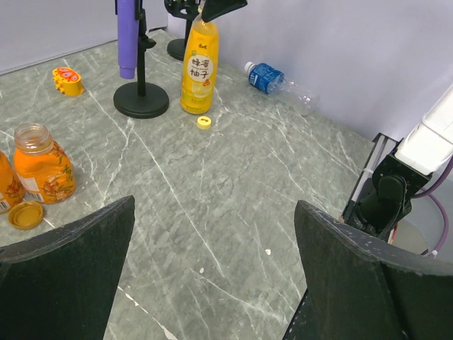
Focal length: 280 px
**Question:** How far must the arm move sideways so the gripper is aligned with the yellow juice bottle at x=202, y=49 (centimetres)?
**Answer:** Left by 4.2 cm

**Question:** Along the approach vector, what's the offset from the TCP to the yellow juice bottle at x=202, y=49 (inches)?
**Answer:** About 16.0 in

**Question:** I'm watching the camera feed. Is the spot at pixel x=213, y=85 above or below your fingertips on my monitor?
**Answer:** Above

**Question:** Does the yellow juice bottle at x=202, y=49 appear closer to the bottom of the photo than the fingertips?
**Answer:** No

